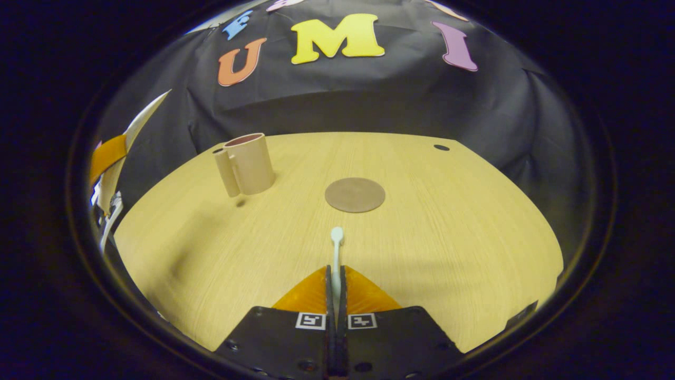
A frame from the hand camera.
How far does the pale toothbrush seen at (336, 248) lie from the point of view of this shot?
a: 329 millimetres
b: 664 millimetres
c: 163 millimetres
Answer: c
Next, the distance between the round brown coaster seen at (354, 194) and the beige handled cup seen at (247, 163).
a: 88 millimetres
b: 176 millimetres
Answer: b
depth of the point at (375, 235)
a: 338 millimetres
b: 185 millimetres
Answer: b
